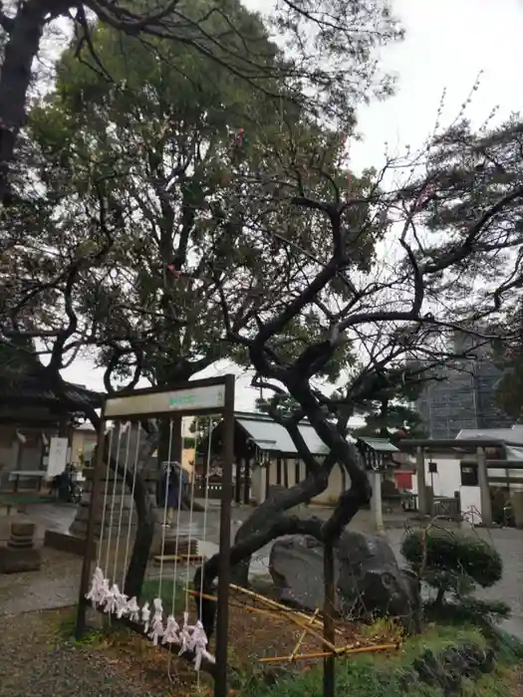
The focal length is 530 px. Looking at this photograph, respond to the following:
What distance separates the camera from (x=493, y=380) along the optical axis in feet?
61.2

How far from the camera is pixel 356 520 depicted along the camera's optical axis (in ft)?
54.4

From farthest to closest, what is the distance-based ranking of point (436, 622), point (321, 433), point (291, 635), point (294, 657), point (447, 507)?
point (447, 507) → point (436, 622) → point (291, 635) → point (321, 433) → point (294, 657)

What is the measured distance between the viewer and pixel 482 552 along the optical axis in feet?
19.7

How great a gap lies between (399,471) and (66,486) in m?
16.0

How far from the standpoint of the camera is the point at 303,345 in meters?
8.04

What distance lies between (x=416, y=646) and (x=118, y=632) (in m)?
2.62

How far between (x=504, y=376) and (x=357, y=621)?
9.52 metres

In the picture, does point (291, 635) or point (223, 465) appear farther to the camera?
point (291, 635)

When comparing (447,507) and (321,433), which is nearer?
(321,433)

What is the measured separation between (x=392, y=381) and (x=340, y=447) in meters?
1.97

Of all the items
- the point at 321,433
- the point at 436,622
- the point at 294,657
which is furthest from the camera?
the point at 436,622

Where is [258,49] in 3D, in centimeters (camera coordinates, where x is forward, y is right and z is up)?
(475, -3, 270)

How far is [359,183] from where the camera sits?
672cm

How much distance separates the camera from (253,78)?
4.65 m

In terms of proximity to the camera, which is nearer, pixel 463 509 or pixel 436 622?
pixel 436 622

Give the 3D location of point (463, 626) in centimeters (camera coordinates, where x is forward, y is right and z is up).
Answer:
(568, 218, -300)

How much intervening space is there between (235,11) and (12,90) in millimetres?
2547

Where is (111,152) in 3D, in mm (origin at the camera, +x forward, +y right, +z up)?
(6734, -1922, 2501)

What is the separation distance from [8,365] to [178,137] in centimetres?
507

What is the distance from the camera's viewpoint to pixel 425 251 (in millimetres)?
5430

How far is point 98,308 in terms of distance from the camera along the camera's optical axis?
254 inches

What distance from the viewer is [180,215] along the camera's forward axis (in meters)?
8.16
